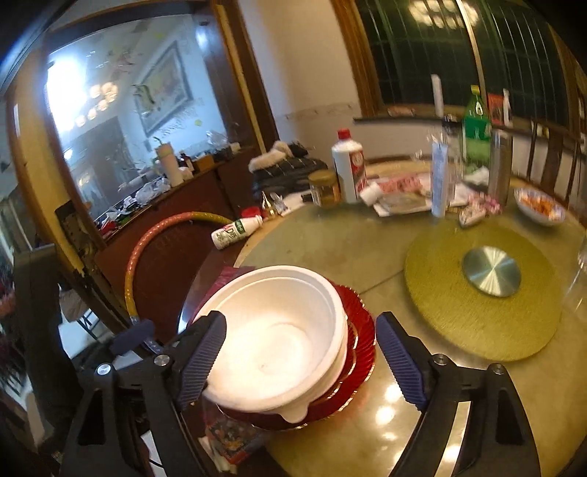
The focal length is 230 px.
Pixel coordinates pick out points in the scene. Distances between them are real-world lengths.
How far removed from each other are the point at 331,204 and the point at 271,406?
19.32 inches

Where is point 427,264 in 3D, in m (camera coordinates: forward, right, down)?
(0.339, 0.216, 0.019)

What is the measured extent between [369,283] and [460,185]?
46.2cm

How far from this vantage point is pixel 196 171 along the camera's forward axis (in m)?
1.224

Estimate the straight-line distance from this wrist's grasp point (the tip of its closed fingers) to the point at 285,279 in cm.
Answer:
10.7

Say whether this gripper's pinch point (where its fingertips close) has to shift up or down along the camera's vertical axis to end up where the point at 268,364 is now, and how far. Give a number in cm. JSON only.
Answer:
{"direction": "down", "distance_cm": 7.6}

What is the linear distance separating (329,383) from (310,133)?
6.352 ft

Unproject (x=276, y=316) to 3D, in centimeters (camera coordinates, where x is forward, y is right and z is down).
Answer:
(24.7, -2.6, 7.2)

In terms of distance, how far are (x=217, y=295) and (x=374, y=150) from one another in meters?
1.706

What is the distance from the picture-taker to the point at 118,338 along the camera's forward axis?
14.3 cm

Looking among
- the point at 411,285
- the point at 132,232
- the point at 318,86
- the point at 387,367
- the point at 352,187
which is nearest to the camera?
the point at 387,367

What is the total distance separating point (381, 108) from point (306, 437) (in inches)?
73.20

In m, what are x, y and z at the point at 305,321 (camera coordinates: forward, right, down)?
(0.232, 0.007, 0.073)

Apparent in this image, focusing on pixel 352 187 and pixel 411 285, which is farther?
pixel 352 187

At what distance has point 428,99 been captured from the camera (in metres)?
1.176

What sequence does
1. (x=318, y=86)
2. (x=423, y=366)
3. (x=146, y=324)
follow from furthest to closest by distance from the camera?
(x=318, y=86) > (x=146, y=324) > (x=423, y=366)

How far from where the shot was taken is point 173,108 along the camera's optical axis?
1.052 metres

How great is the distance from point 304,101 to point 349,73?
46.1cm

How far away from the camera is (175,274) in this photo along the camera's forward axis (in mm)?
1089

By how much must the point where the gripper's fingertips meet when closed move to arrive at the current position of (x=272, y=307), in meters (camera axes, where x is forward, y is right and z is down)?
(0.118, -0.032, 0.025)

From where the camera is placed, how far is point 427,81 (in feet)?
3.584

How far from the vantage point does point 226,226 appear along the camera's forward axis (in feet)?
1.880

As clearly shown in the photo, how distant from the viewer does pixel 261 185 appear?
684 millimetres

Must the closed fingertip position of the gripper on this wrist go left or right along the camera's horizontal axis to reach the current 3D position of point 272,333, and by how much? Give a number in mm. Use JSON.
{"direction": "left", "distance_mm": 31}

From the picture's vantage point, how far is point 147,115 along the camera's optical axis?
3.033 ft

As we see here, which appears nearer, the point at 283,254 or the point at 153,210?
the point at 283,254

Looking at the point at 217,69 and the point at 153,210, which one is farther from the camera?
the point at 217,69
